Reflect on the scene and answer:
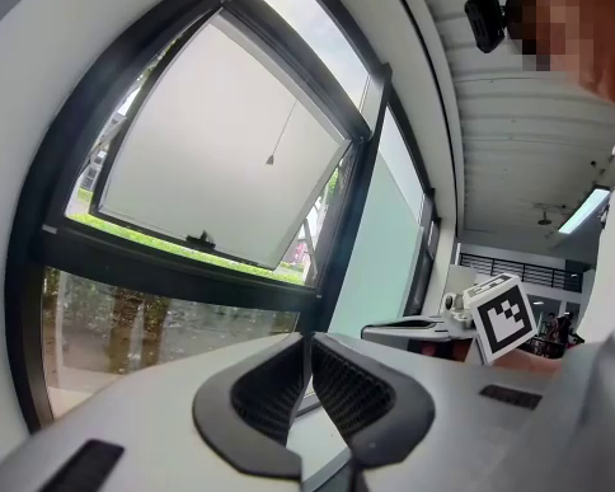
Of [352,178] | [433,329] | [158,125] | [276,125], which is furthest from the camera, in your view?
[352,178]

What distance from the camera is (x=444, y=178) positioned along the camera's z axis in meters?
1.938

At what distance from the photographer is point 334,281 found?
78.1 cm

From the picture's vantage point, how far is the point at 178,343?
620 millimetres

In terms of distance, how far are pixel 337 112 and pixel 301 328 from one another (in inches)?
36.56

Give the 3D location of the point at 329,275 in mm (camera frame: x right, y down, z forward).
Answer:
(91, 120, 775)

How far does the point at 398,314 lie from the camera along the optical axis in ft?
6.704

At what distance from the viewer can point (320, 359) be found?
3.72 inches

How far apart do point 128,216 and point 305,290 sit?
686mm

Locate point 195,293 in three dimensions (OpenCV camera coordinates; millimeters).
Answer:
(-275, 116, 424)

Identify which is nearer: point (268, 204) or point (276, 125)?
point (276, 125)

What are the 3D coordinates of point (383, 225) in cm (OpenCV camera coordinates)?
(54.4, -14.6, 132.4)

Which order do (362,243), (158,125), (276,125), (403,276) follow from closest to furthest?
1. (158,125)
2. (276,125)
3. (362,243)
4. (403,276)

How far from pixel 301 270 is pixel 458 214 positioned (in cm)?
322.4

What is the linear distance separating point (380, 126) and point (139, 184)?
112.1cm

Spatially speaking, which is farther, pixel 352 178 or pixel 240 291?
pixel 352 178

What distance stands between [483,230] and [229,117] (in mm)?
4820

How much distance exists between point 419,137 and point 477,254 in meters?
3.982

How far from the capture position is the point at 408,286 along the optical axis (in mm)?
2048

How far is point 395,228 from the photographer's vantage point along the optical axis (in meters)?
1.524

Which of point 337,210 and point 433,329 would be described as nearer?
point 433,329

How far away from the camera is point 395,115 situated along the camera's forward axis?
1310 millimetres

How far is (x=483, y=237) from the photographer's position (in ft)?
10.661
